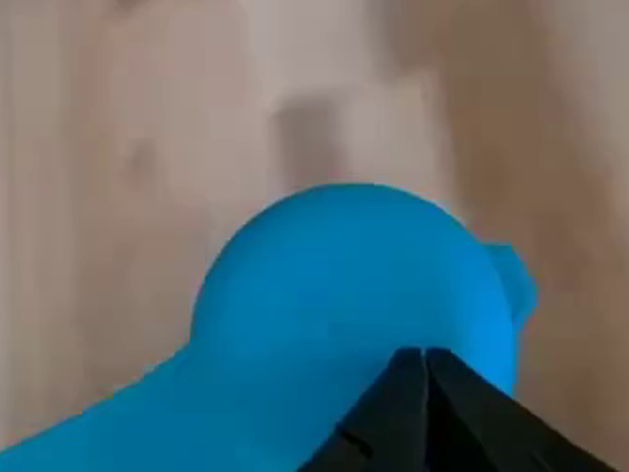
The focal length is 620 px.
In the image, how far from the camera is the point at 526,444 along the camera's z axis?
0.221ft

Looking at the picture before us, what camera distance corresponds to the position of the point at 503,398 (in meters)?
0.08

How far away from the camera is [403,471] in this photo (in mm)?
63

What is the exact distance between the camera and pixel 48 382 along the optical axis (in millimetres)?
149

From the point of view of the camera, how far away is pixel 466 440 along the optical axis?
0.07 m

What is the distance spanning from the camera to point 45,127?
0.535 feet

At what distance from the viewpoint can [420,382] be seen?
8.8 cm

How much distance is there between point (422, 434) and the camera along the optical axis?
0.07 meters
